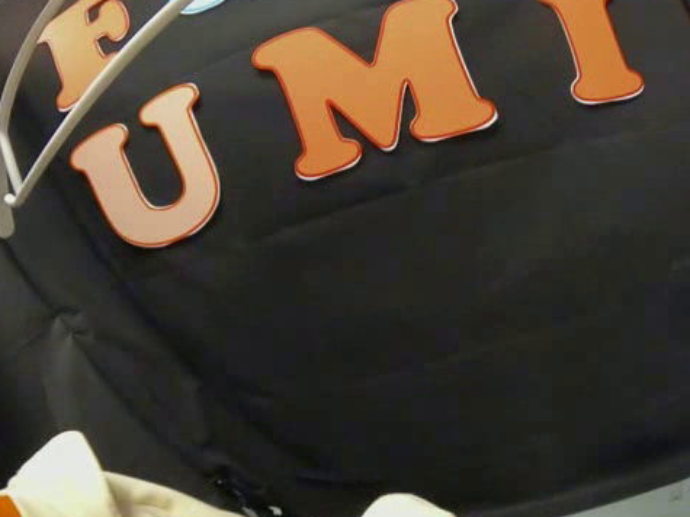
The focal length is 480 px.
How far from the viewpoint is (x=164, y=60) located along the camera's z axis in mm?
796

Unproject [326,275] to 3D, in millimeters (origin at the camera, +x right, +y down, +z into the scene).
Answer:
(-37, 36, 900)

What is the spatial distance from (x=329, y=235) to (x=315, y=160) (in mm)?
163

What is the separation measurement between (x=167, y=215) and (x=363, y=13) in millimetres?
577

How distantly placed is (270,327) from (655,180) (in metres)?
0.864

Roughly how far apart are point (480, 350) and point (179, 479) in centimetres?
83.5

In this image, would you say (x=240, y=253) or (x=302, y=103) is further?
(x=240, y=253)

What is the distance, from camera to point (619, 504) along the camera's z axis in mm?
998

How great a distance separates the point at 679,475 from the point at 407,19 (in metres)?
1.526

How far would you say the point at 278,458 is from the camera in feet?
3.667

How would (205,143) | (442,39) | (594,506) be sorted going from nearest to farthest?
1. (442,39)
2. (205,143)
3. (594,506)

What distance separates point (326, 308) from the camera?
92.5cm

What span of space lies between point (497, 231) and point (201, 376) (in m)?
0.774

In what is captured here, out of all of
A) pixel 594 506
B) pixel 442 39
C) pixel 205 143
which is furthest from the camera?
pixel 594 506

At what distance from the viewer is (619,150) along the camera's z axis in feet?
2.468

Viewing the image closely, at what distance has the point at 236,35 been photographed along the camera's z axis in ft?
2.534

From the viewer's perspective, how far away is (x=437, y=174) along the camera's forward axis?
0.813m

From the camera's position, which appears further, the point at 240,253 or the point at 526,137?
the point at 240,253

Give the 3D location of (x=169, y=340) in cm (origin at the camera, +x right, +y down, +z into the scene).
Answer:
(-42.5, 20.6, 103.5)

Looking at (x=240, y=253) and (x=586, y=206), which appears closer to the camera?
(x=586, y=206)

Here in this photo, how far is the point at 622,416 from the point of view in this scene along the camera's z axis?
36.17 inches

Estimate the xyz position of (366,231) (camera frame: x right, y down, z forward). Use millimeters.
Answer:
(40, -57, 862)

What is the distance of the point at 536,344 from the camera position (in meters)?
0.888
